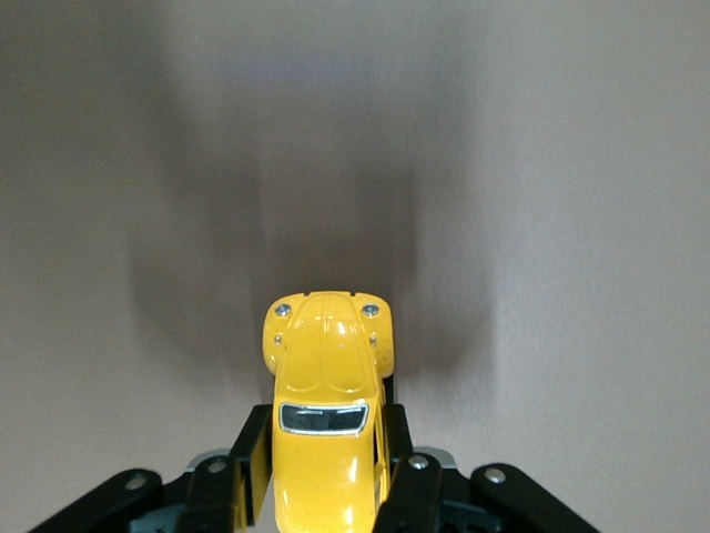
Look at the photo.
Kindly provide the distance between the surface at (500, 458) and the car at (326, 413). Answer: approximately 0.081m
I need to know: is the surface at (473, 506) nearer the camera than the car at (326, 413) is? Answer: yes
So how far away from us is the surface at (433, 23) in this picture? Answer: approximately 0.148m
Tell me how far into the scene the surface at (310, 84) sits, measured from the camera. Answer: approximately 0.154m
